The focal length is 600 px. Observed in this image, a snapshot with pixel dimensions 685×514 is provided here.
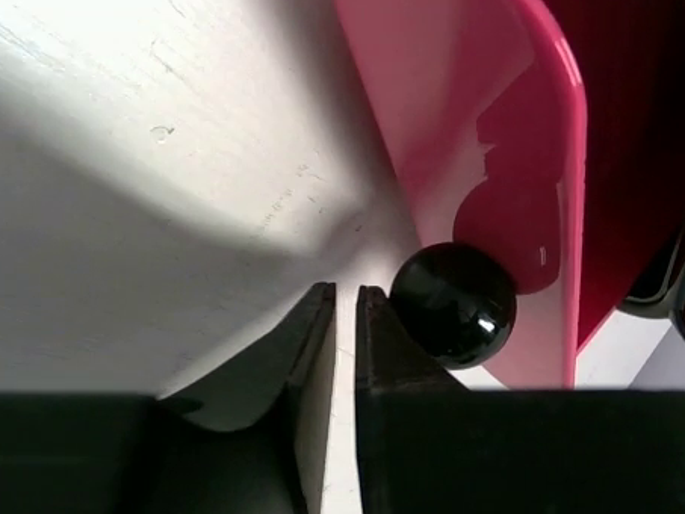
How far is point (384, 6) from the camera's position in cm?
9.4

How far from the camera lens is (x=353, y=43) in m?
0.11

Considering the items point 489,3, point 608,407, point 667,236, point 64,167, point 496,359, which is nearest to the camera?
point 608,407

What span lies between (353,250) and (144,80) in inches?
3.22

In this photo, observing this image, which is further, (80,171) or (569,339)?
(569,339)

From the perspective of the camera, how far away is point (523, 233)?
0.370ft

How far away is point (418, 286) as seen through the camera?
132 millimetres

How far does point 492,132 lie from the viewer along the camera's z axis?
0.10m

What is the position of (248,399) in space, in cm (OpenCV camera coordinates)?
(-1.3, 1.9, 8.2)

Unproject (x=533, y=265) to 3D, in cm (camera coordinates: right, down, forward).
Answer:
(3.9, 0.2, 11.9)

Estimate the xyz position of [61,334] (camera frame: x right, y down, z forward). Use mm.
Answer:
(-53, 15, 116)

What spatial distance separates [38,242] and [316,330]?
53 mm

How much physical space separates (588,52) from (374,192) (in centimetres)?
7.7

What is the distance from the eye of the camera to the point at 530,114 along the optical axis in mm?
86

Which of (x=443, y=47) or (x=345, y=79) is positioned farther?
(x=345, y=79)

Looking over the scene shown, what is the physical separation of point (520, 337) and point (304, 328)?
62mm

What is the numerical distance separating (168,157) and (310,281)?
0.202 feet

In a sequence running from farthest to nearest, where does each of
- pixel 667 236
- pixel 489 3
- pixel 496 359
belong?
pixel 667 236, pixel 496 359, pixel 489 3

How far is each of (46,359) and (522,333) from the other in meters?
0.11

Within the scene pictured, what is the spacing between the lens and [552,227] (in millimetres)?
104

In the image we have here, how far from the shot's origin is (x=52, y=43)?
87 mm

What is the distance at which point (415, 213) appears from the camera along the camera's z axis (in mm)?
145
